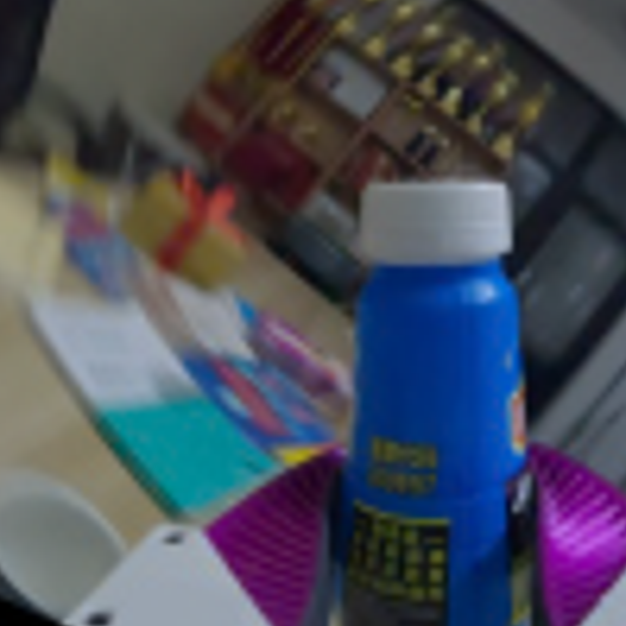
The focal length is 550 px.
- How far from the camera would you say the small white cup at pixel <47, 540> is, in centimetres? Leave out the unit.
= 20.9
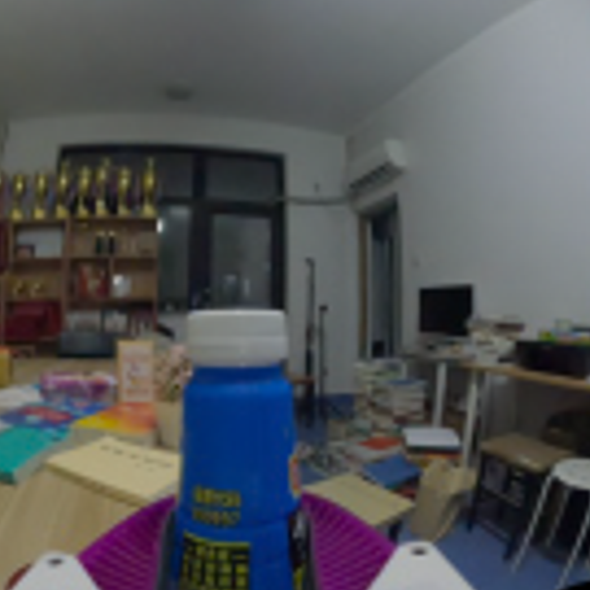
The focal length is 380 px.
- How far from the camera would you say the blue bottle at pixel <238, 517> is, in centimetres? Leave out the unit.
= 9.4
